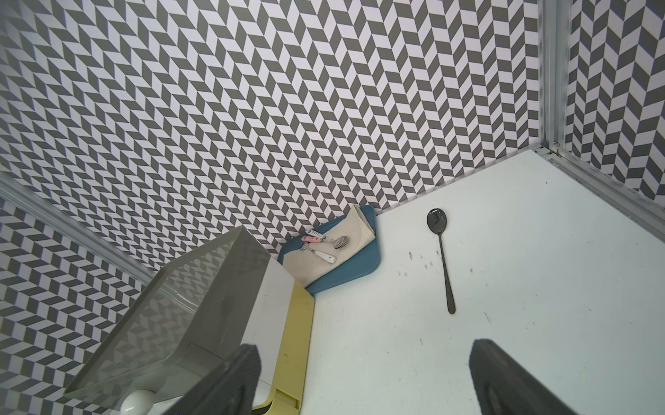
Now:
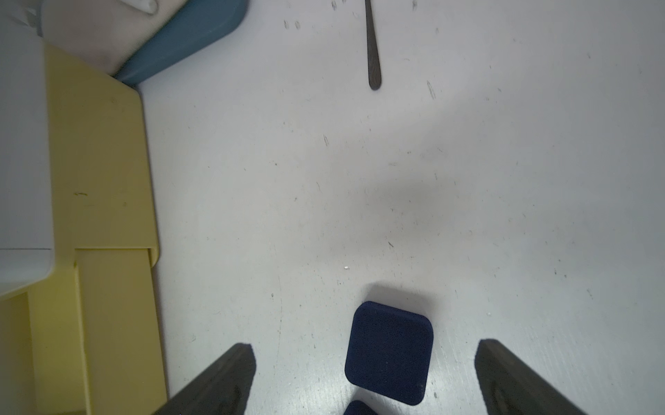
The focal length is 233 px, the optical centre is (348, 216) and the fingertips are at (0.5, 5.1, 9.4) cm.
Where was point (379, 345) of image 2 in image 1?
out of view
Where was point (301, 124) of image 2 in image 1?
[405, 329]
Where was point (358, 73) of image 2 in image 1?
[441, 304]
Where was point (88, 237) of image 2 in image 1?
[281, 382]
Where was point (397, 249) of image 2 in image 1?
out of view
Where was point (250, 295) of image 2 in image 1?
out of view
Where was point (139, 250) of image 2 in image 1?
[293, 400]
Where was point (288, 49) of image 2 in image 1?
[400, 285]
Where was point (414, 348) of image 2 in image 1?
out of view
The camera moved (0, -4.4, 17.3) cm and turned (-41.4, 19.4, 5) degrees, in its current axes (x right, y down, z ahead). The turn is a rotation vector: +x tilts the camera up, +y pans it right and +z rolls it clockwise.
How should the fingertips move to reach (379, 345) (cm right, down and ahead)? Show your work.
Match in image 1: out of view, so can't triangulate
Estimated depth ≈ 16.7 cm
Right of the camera ≈ 2.2 cm
Down from the camera ≈ 8.6 cm
Offset = (right, down, depth) − fingertips = (2.2, 8.6, 16.7) − (0.5, 5.1, 9.4) = (1.7, 3.5, 7.3) cm
Between the fingers? no
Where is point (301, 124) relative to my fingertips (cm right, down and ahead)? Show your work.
Match in image 1: (405, 329)
Lens distortion: small, but non-square pixels can throw off triangulation
Estimated depth ≈ 22.5 cm
Right of the camera ≈ -4.6 cm
Down from the camera ≈ -8.4 cm
Offset = (right, down, depth) − fingertips = (-4.6, -8.4, 22.5) − (0.5, 5.1, 9.4) = (-5.1, -13.5, 13.1) cm
Between the fingers? no
